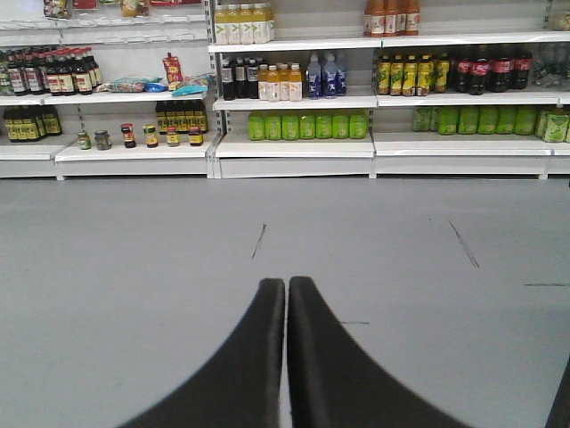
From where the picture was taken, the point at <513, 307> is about 1.5 m away.
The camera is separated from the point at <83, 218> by 2.2 m.
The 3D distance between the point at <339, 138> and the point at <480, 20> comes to 1.0 m.
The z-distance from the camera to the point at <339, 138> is 2.6 m.
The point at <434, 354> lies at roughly 1.3 m from the camera.
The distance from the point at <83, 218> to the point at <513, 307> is 1.9 m.
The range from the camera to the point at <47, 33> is 2.7 m.
